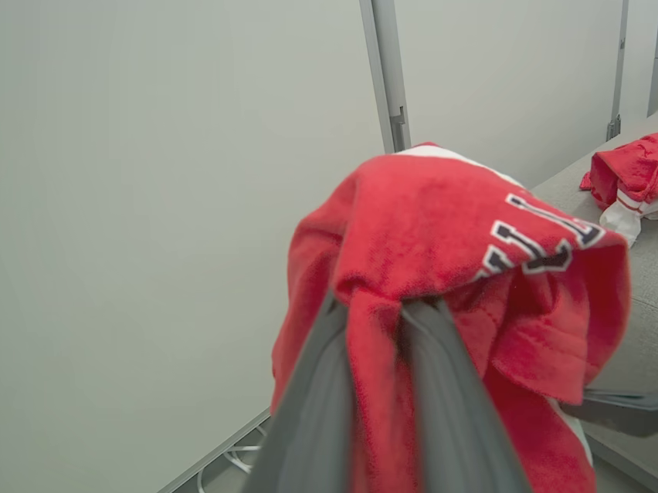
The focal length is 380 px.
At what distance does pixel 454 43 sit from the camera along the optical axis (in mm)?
727

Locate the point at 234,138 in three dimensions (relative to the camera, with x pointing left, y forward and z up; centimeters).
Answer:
(13.0, 54.5, 15.0)

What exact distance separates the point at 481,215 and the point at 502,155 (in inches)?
38.11

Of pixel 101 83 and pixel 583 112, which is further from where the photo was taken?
pixel 583 112

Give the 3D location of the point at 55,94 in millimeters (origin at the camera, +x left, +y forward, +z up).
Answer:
(287, 430, 161)

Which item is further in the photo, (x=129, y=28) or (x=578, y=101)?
(x=578, y=101)

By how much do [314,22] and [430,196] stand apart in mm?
574

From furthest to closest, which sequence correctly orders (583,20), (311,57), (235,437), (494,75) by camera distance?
1. (583,20)
2. (494,75)
3. (235,437)
4. (311,57)

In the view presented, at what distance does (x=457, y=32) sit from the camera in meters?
0.723

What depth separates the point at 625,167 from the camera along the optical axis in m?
0.381

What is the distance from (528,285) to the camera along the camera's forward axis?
8.6 cm

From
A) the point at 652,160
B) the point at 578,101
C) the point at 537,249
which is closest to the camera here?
the point at 537,249

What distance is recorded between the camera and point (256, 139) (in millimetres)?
563

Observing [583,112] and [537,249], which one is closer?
[537,249]

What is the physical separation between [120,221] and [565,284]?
0.515 m

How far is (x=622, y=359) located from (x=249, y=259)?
1.672ft

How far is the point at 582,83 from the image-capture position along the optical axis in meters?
1.066

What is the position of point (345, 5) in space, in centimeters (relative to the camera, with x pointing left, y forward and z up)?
(-2.4, 57.8, 37.9)

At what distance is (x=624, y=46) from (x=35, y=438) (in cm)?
183.3

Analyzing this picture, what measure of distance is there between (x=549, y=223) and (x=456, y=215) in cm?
2.1

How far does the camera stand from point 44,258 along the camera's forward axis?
1.537 feet

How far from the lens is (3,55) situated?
0.399 meters

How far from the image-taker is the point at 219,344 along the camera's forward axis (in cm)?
62.2
